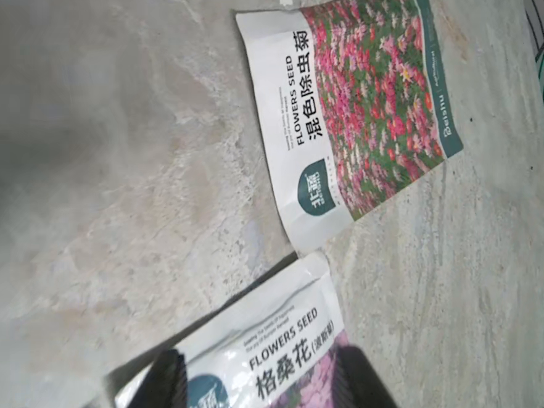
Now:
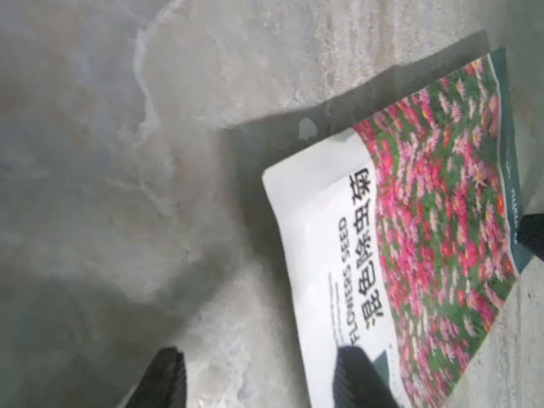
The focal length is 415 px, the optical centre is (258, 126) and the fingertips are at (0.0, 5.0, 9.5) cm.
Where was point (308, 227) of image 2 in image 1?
[263, 52]
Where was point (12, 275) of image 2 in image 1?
[115, 24]
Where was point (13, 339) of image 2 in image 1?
[115, 60]
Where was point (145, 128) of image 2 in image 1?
out of view
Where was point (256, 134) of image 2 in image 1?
out of view
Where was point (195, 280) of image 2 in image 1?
[212, 66]
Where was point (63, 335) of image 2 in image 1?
[140, 68]
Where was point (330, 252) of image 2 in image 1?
[280, 75]
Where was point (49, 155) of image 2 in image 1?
out of view
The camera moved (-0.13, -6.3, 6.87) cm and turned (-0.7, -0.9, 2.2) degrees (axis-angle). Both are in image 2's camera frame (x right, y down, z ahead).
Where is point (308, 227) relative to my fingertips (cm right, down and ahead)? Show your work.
In image 1: (263, 52)
Lens distortion: small
With the camera's turn undone = (263, 52) rotated by (0.7, 0.9, -2.2) degrees = (267, 46)
Shift in y = 46 - 227 = -181 px
Pixels from centre = 46 - 126 = -80 px
Depth = (focal length · move down - pixels from centre · move ahead) / shift = (415 · (-6.3) - (-80) · 6.87) / (-181) = (-2614.5 - (-549.6)) / (-181) = -2064.9 / (-181) = 11.4 cm
Right of the camera ≈ 1.4 cm
Down from the camera ≈ 2.6 cm
Offset = (right, down, depth) - fingertips = (1.4, 2.6, 11.4) - (0.0, 5.0, 9.5) = (1.4, -2.4, 1.9) cm
Is that point where the fingertips would close? no
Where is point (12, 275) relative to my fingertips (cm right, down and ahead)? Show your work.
In image 1: (115, 24)
Lens distortion: small, but non-square pixels can throw off triangulation
Depth ≈ 8.5 cm
Right of the camera ≈ -5.0 cm
Down from the camera ≈ 2.9 cm
Offset = (right, down, depth) - fingertips = (-5.0, 2.9, 8.5) - (0.0, 5.0, 9.5) = (-5.0, -2.1, -1.0) cm
Is that point where the fingertips would close? no
